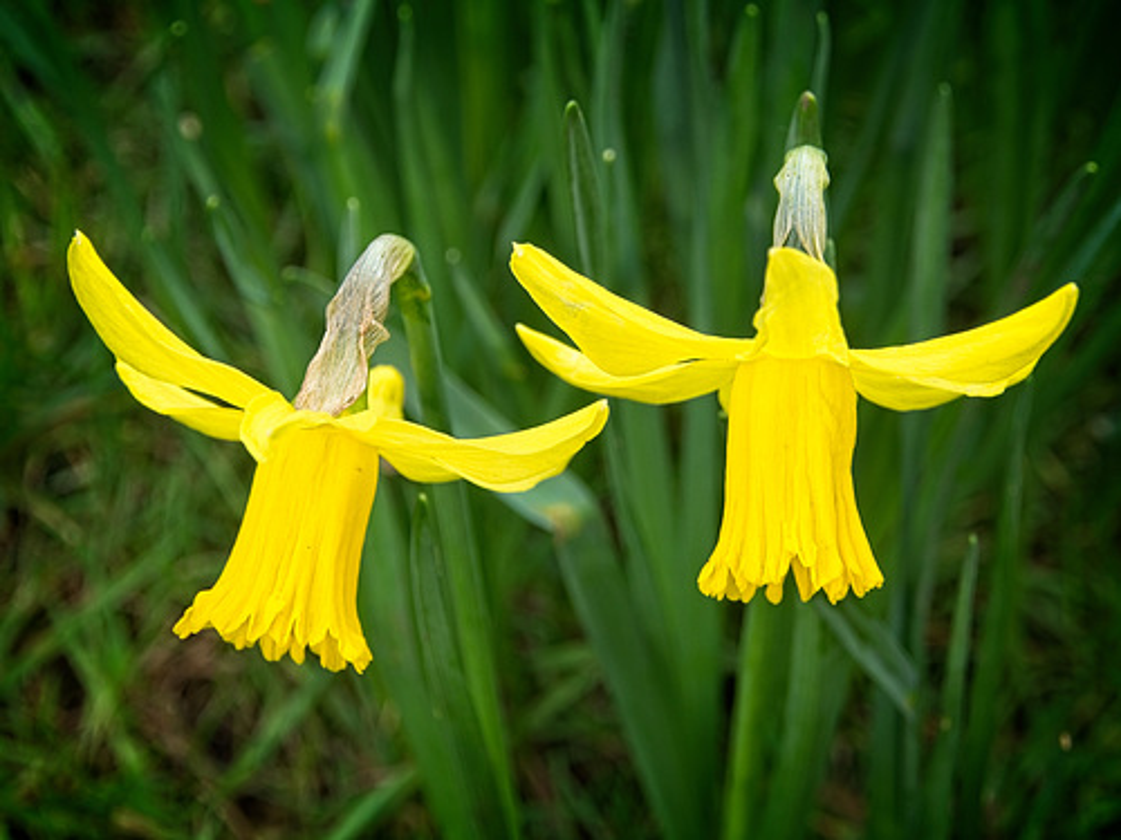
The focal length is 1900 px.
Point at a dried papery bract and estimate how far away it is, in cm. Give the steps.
Position in the image: (355, 328)
Edge pixels: (317, 411), (395, 236)
Span in the image = √((395 - 317)² + (411 - 236)²) = 192 px
Real span ≈ 2.7 cm
Distance from the camera = focal length · real span / span in the image = 1900 · 2.7 / 192 = 26.7 cm
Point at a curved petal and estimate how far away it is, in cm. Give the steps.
Position in the image: (613, 321)
Edge pixels: (510, 265), (738, 357)
Span in the image = √((738 - 510)² + (357 - 265)²) = 246 px
Real span ≈ 3.2 cm
Distance from the camera = focal length · real span / span in the image = 1900 · 3.2 / 246 = 24.7 cm
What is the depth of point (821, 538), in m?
0.256
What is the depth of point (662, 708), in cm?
34.6
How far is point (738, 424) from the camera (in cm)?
26.2
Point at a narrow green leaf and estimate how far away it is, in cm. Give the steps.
Position in the image: (584, 191)
Edge pixels: (572, 101), (595, 276)
Span in the image = √((595 - 572)² + (276 - 101)²) = 177 px
Real span ≈ 2.8 cm
Distance from the camera = focal length · real span / span in the image = 1900 · 2.8 / 177 = 30.1 cm
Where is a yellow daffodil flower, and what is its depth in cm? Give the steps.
Position in the image: (781, 399)
Edge pixels: (521, 337), (1023, 377)
Span in the image = √((1023 - 521)² + (377 - 337)²) = 504 px
Real span ≈ 6.8 cm
Distance from the camera = focal length · real span / span in the image = 1900 · 6.8 / 504 = 25.6 cm
